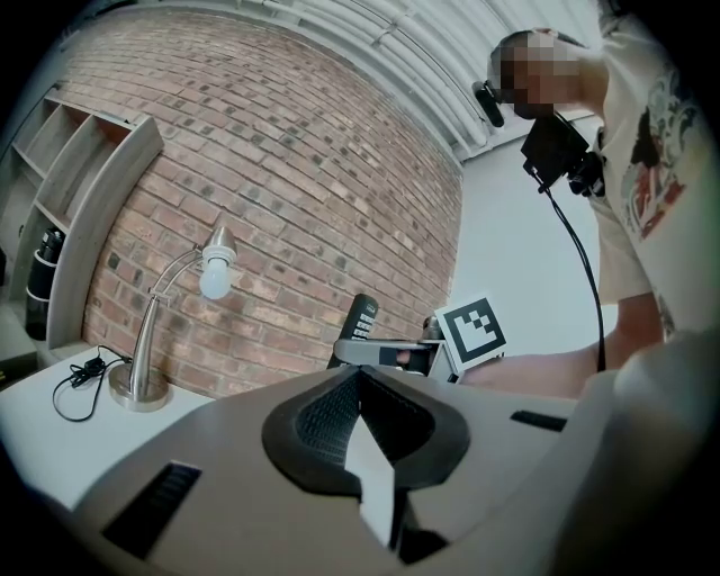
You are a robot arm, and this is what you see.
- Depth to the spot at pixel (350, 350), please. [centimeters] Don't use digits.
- eighteen centimetres
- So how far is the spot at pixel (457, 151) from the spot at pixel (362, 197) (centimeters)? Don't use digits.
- one hundred twenty-five centimetres
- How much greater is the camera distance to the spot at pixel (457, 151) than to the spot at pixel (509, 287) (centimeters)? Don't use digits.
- thirty-nine centimetres
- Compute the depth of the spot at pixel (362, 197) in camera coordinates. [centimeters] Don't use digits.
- sixty-one centimetres
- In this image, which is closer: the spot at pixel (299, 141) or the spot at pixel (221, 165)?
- the spot at pixel (221, 165)
